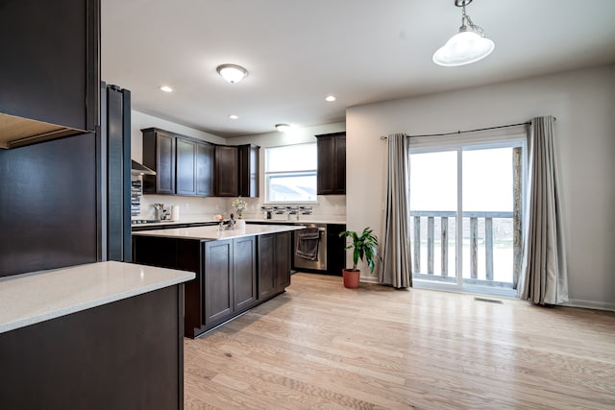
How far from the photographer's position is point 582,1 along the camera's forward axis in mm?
2176

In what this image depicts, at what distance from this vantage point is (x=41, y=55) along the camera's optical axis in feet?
2.96

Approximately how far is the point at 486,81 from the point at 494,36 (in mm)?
1034

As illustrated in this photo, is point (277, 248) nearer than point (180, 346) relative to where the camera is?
No

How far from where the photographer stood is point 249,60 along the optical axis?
304 cm

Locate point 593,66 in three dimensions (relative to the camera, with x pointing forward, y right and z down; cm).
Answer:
(318, 326, -158)

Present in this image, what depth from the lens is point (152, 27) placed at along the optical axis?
97.0 inches

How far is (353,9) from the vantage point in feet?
7.37

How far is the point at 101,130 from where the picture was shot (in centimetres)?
151

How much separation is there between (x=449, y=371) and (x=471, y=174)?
2.93m

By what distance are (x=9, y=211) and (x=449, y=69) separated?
12.7ft

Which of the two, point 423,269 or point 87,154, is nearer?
point 87,154

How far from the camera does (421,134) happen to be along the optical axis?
3.99 metres

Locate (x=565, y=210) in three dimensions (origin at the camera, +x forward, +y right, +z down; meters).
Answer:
(3.28, 3.04, 0.07)

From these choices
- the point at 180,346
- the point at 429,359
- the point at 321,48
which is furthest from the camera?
the point at 321,48

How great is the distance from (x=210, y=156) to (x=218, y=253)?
11.7 ft

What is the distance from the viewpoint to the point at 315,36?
262cm

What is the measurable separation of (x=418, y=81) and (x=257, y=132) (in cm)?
361

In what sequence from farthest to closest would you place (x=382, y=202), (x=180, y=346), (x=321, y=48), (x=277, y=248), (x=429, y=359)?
1. (x=382, y=202)
2. (x=277, y=248)
3. (x=321, y=48)
4. (x=429, y=359)
5. (x=180, y=346)

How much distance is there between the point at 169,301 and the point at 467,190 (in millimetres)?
4118

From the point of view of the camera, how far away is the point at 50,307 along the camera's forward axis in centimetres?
79

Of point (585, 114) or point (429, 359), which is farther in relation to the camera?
point (585, 114)

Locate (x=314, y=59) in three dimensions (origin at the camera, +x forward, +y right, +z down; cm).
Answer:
(302, 8, -158)
